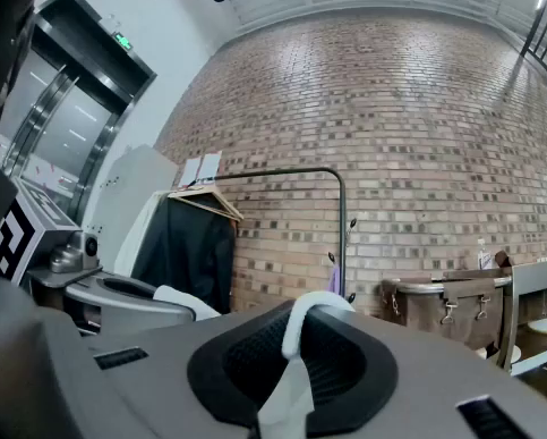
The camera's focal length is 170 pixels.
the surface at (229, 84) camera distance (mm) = 1818
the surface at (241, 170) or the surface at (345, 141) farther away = surface at (241, 170)
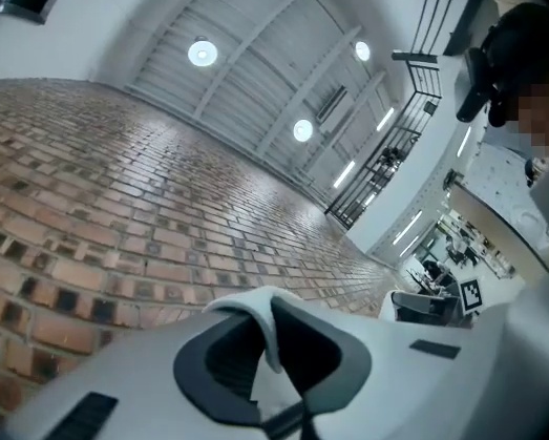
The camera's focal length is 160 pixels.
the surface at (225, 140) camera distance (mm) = 3489
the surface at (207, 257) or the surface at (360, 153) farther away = surface at (360, 153)
